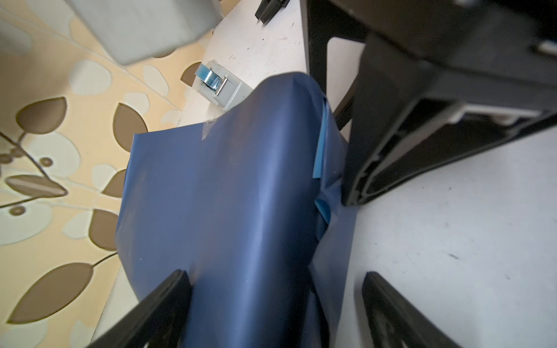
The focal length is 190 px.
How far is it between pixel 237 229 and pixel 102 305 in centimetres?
55.3

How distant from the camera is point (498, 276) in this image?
0.284ft

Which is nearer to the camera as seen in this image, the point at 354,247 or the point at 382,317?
the point at 382,317

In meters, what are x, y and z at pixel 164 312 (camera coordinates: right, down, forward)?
(-0.043, 0.049, 0.073)

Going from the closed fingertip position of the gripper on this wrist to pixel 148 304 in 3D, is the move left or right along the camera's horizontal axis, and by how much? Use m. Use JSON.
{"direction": "left", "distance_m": 0.046}

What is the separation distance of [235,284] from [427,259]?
0.331 ft

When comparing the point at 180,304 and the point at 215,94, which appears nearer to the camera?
the point at 180,304

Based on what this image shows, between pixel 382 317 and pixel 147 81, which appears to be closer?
pixel 382 317

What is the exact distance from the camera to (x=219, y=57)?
480 mm

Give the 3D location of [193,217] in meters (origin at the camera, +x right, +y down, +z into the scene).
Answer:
(-0.053, 0.025, 0.122)

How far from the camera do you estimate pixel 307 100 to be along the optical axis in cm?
9.9

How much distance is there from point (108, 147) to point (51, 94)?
12.6cm

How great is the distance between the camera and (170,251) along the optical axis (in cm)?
12.8

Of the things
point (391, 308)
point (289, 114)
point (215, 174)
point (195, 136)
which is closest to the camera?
point (391, 308)

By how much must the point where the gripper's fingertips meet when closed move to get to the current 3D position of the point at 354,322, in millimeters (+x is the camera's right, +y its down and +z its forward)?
(47, 32, 21)

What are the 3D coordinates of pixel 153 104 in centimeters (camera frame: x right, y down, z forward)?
(-33.3, -17.4, 51.9)

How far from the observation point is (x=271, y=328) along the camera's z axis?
7.6cm

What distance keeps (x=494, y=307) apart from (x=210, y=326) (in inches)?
4.82

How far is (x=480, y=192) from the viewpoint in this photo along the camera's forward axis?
0.10m

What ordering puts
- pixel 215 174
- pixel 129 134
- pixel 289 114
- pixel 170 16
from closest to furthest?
pixel 170 16 < pixel 289 114 < pixel 215 174 < pixel 129 134

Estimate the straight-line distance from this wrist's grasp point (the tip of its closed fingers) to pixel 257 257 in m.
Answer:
0.03

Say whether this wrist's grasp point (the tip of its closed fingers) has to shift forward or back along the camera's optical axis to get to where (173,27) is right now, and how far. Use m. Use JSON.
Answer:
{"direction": "back", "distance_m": 0.046}

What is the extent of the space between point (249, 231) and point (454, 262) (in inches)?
4.07

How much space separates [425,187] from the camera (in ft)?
0.38

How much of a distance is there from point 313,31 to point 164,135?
0.557 ft

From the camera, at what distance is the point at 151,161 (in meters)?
0.20

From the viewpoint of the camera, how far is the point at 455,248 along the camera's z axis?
0.323ft
